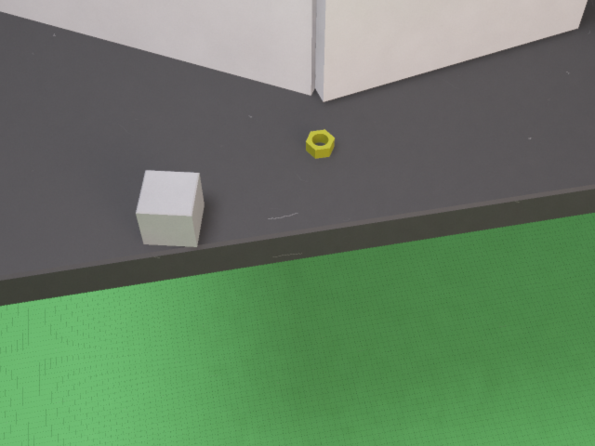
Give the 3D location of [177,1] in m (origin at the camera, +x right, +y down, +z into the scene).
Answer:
(-0.078, -0.144, 0.552)

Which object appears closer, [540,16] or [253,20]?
[253,20]

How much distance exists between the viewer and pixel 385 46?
547 millimetres

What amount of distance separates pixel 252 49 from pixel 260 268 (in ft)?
3.509

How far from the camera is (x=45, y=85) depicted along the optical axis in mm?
580

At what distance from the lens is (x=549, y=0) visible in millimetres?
573

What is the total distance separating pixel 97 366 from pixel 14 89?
0.986 m

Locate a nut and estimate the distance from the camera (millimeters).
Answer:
[319,138], 544 millimeters

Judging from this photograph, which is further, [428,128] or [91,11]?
[91,11]

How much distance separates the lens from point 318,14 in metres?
0.519

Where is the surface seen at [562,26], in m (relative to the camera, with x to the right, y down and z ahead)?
(0.187, -0.139, 0.600)

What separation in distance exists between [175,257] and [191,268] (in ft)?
0.053

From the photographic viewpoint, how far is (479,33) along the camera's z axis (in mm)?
572

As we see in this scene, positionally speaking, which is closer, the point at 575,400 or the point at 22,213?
the point at 22,213

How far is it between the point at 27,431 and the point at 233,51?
3.443ft

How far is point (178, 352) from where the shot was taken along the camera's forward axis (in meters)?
1.504

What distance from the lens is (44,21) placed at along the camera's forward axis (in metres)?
0.618

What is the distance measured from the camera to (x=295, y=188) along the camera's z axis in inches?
20.64
